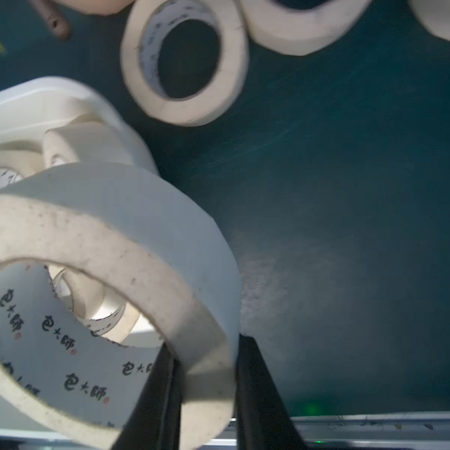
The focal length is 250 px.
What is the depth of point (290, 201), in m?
0.260
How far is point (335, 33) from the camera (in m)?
0.201
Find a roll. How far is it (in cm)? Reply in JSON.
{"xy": [156, 16], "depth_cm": 23.5}
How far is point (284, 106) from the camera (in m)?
0.247
